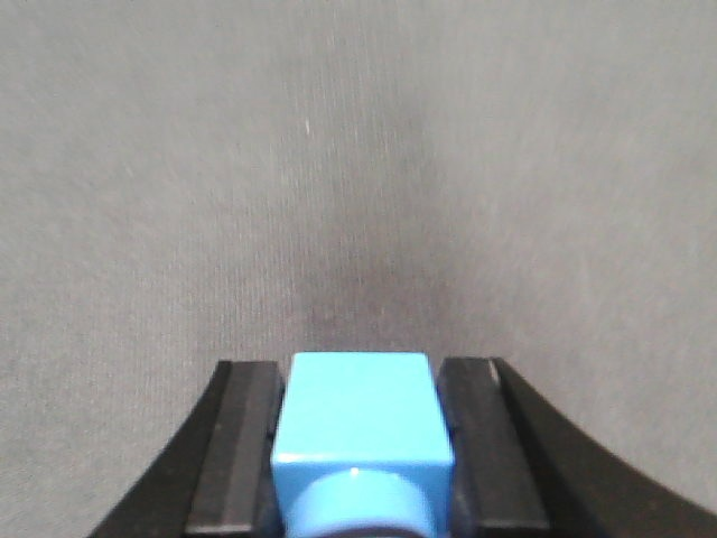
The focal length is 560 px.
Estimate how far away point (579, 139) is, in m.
0.278
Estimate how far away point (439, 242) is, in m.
0.268
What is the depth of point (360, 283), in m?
0.265
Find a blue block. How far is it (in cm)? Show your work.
Pixel: (362, 456)
Edge pixels: (275, 444), (449, 444)
Apparent span = 449 − 275 = 174 px
Actual span ≈ 2.7 cm
Depth = focal length × actual span ÷ apparent span = 560 × 2.7 ÷ 174 = 8.7 cm
